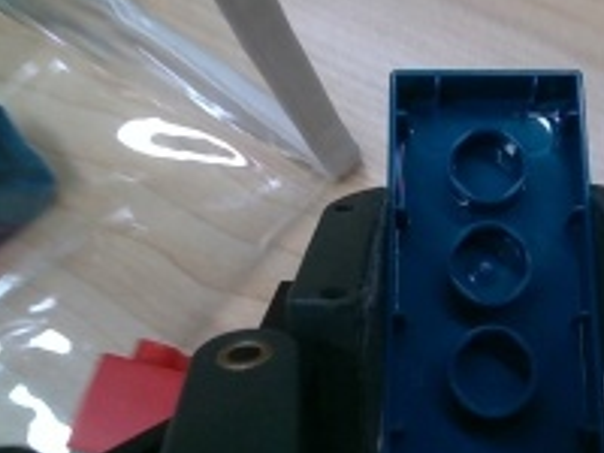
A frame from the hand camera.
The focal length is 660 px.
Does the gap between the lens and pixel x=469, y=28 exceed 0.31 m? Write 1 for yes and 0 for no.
0
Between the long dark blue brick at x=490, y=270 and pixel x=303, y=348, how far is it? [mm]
35 mm
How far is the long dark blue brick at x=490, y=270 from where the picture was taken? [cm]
9.4 cm
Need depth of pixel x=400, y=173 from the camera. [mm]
106 mm
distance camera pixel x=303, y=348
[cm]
7.4 cm
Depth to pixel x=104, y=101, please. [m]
0.206 m
